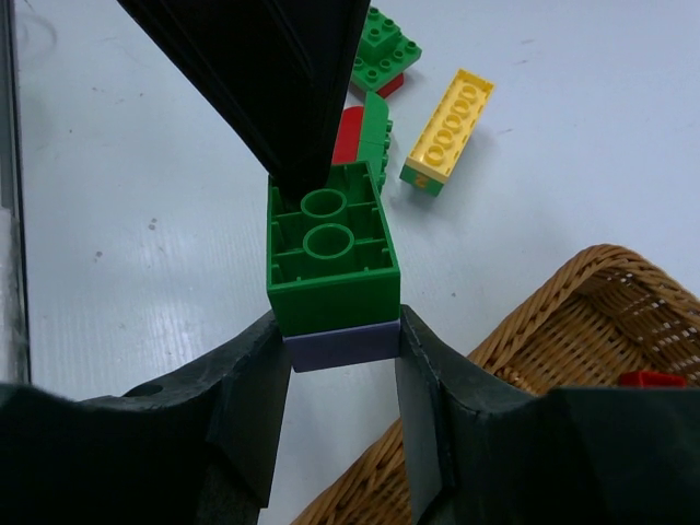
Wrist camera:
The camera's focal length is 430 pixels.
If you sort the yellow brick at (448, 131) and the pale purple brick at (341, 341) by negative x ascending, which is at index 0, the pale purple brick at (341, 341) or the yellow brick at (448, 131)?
the yellow brick
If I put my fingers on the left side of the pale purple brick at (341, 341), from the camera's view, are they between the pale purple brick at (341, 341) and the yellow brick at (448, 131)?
no
